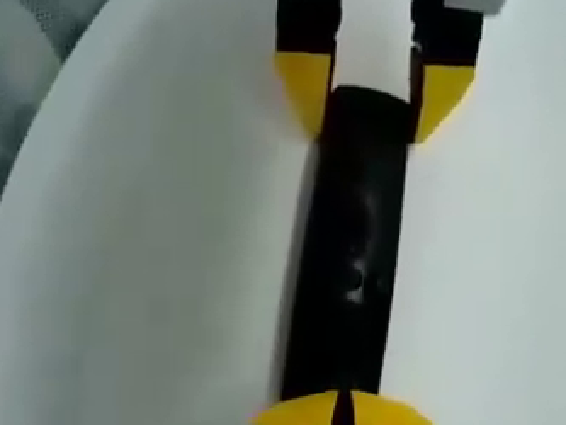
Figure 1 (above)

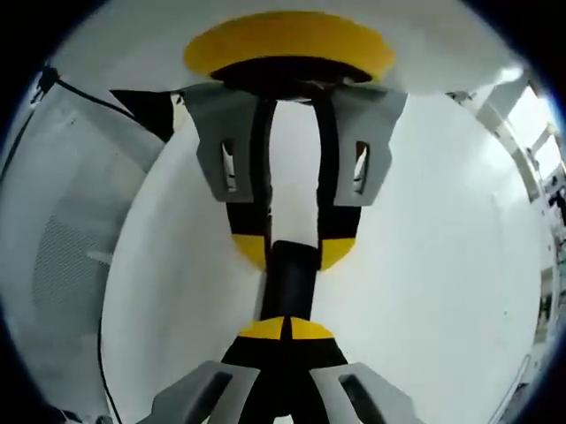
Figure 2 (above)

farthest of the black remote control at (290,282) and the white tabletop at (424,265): the white tabletop
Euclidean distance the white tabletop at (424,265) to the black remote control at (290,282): 143 millimetres
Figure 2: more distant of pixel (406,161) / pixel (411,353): pixel (406,161)
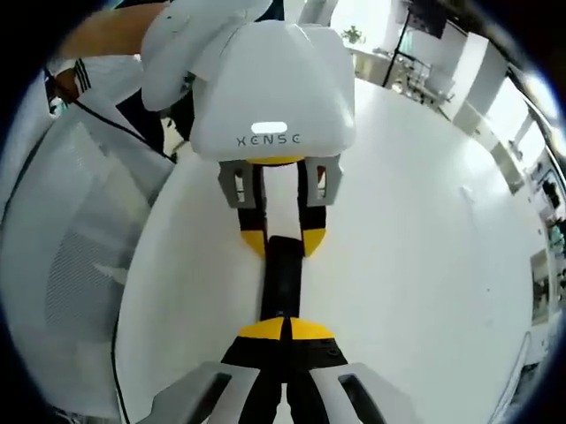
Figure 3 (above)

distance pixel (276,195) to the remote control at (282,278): 108 millimetres
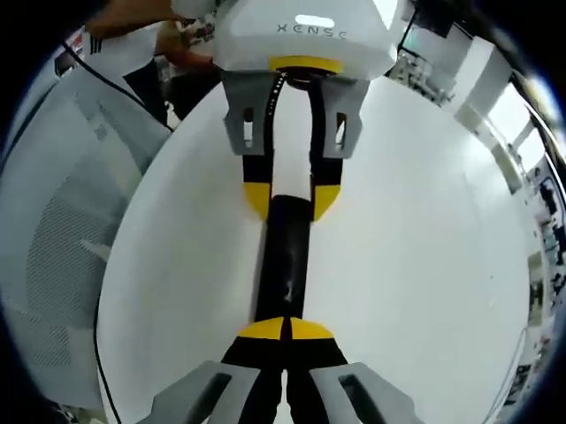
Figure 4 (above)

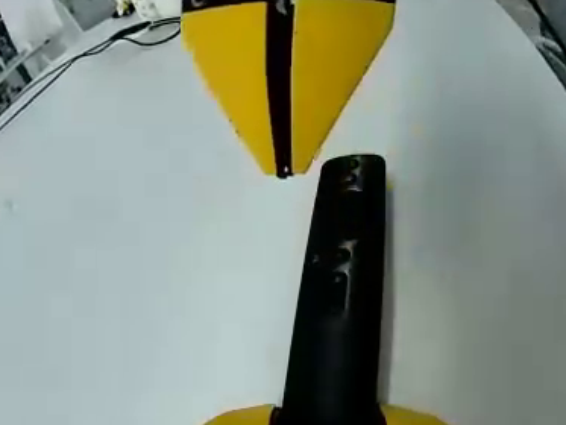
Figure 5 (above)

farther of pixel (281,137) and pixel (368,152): pixel (368,152)
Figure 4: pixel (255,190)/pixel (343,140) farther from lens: pixel (255,190)
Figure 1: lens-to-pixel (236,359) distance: 142 millimetres
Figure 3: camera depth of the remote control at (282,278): 174 millimetres
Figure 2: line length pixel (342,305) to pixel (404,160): 195 millimetres
